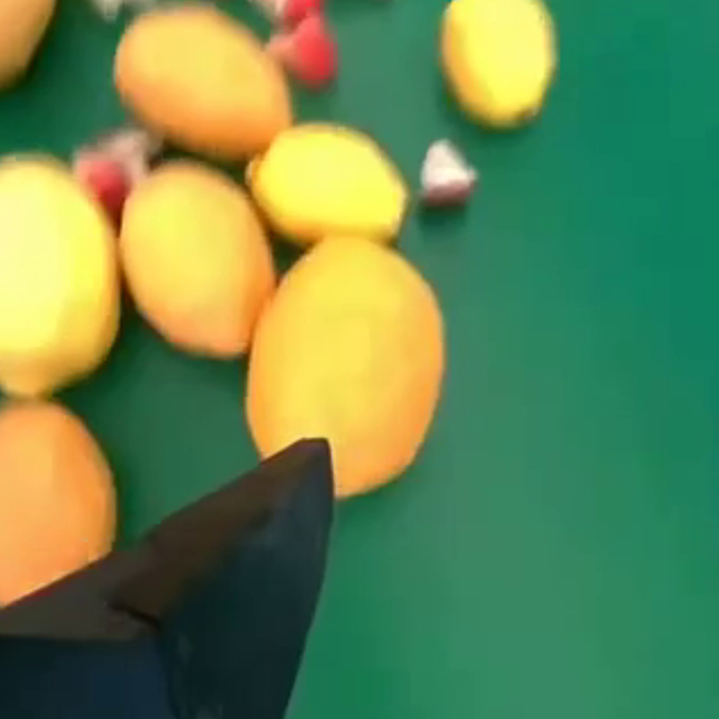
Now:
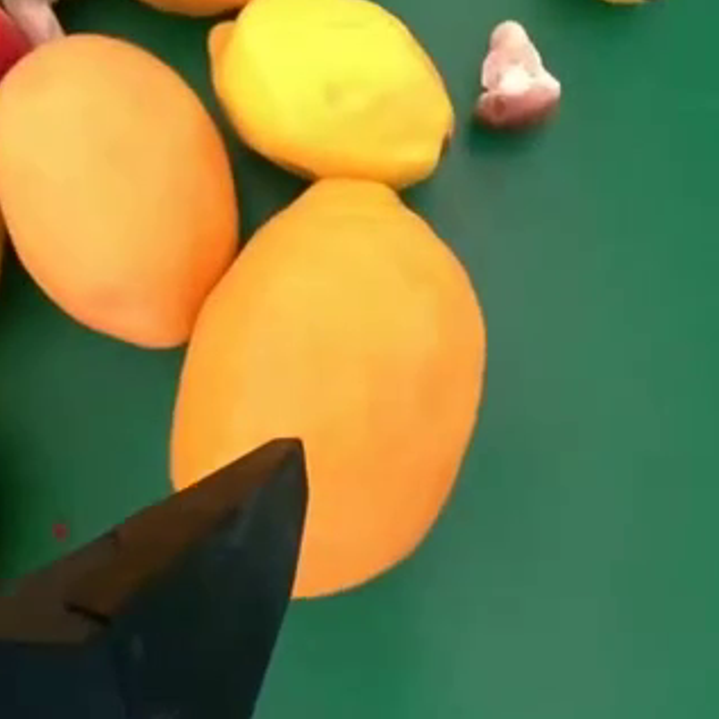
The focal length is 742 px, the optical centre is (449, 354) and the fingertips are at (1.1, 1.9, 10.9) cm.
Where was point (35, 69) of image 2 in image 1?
[150, 188]
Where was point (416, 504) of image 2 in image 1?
[407, 428]
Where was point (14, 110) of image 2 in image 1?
[140, 213]
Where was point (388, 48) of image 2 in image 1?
[367, 157]
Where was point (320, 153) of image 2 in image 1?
[326, 224]
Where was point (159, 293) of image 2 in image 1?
[231, 318]
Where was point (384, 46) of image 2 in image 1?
[364, 156]
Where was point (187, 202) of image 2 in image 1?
[244, 261]
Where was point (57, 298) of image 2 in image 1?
[164, 329]
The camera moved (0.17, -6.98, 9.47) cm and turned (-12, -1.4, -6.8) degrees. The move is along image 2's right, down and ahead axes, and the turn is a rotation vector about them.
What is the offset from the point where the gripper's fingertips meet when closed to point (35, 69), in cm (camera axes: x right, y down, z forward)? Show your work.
Match in image 1: (150, 188)
Lens distortion: small
Corrected for the turn = (150, 188) rotated by (12, 1.4, 6.8) degrees = (181, -20)
Disparity in x = 181 - 35 = 146 px
Pixels from centre = 181 - 449 = -268 px
Depth = (focal length × move right - pixels from centre × move ahead) / disparity = (742 × 0.17 - (-268) × 9.47) / 146 = (126.14 - (-2537.96)) / 146 = 2664.1 / 146 = 18.2 cm
Right of the camera ≈ -10.3 cm
Down from the camera ≈ -7.1 cm
From the fingertips = (right, down, depth) - fingertips = (-10.3, -7.1, 18.2) - (1.1, 1.9, 10.9) = (-11.4, -9.0, 7.3) cm
Between the fingers? no
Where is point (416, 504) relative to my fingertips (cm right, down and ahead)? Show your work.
Match in image 1: (407, 428)
Lens distortion: small
Corrected for the turn = (407, 428) rotated by (12, 1.4, 6.8) degrees = (426, 268)
Disparity in y = 268 - 504 = -236 px
Pixels from centre = 268 - 354 = -86 px
Depth = (focal length × move down - pixels from centre × move ahead) / disparity = (742 × (-6.98) - (-86) × 9.47) / (-236) = (-5179.16 - (-814.42)) / (-236) = -4364.74 / (-236) = 18.5 cm
Right of the camera = (x - centre x) × depth / focal length = (416 - 449) × 18.5 / 742 = -0.8 cm
Down from the camera = (y - centre y) × depth / focal length = (504 - 354) × 18.5 / 742 = 3.7 cm
From the fingertips = (right, down, depth) - fingertips = (-0.8, 3.7, 18.5) - (1.1, 1.9, 10.9) = (-1.9, 1.8, 7.6) cm
Between the fingers? no
